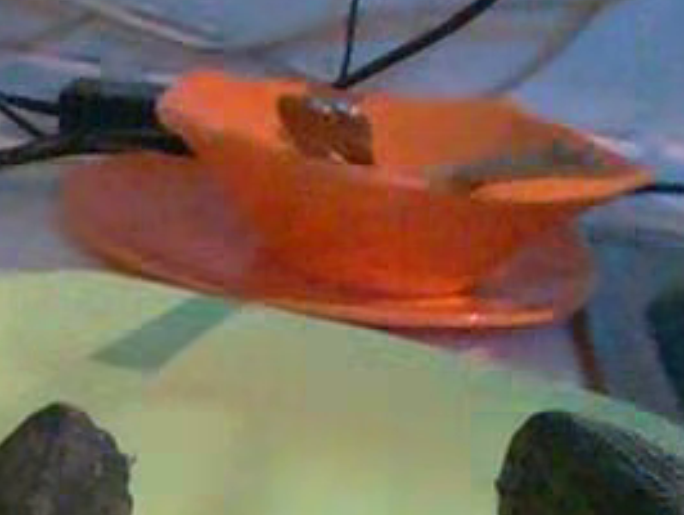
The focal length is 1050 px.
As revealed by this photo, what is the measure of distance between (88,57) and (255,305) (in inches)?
12.85

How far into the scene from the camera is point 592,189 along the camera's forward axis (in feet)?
1.213

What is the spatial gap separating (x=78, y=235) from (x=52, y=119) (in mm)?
191

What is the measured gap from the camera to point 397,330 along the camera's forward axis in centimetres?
38.3

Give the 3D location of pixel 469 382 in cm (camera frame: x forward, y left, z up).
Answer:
(31.6, -3.8, -3.9)

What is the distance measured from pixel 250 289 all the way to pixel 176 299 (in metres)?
0.037

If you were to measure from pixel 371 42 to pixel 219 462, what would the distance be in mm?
371

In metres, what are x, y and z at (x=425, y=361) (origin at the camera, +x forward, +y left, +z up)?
(0.325, -0.025, -0.033)

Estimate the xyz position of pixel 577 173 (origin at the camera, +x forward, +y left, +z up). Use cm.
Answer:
(44.2, -9.5, 3.2)

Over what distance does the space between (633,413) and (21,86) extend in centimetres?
42.1

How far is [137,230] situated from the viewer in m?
0.409

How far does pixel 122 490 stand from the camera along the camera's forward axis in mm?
99

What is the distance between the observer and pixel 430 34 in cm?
53.9

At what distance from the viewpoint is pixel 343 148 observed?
1.347 ft

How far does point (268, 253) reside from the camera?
39.8cm

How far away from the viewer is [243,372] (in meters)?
0.310

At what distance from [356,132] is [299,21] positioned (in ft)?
0.656

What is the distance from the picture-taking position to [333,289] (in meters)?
0.384
